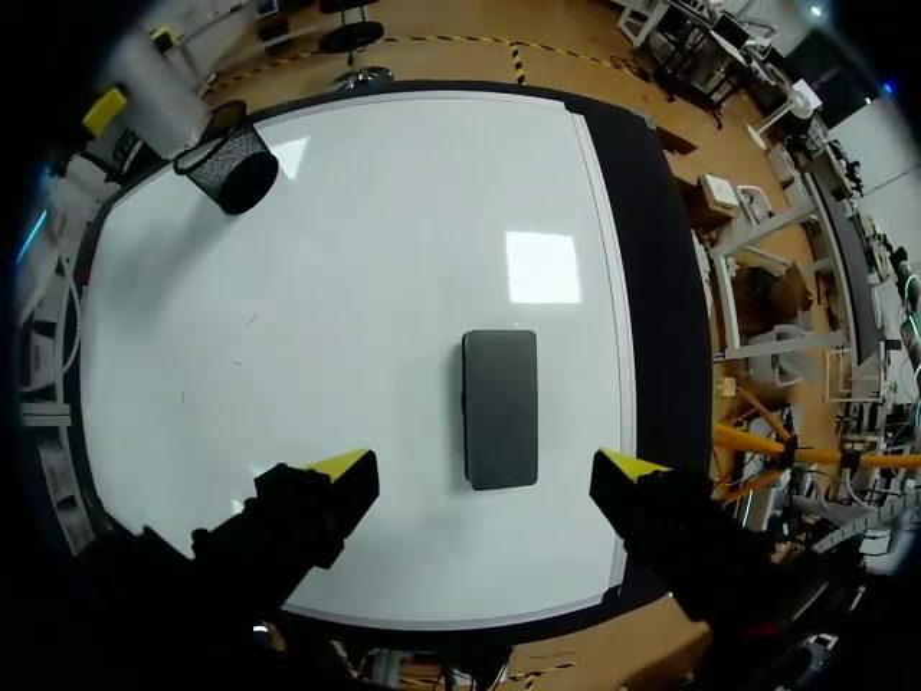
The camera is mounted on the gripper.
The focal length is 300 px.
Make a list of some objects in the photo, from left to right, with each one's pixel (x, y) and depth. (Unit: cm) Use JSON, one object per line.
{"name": "dark gray rectangular case", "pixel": [500, 367], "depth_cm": 19.2}
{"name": "cardboard box", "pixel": [685, 176], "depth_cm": 91.7}

